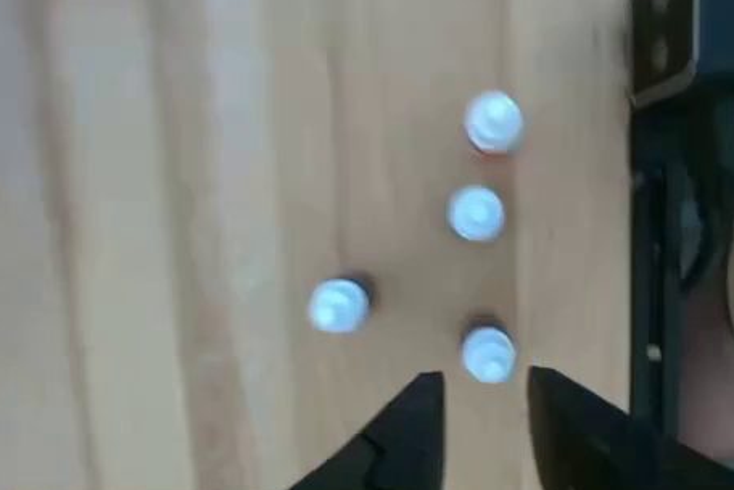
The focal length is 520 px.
- Tell me the up/down offset of the small bottle @ 491,113 relative to the end effector's line of sight in the wrist image.
- 5.2 cm up.
- How far is the white cap @ 488,350 in front of your fingers, counting only the gripper's forward direction?
- 5.6 cm.
- How big is the sideways gap from the hand to the white cap @ 488,350, and which way?
- 0.7 cm right.
- what is distance of the small bottle @ 491,113 to the camera
- 16.1 cm.
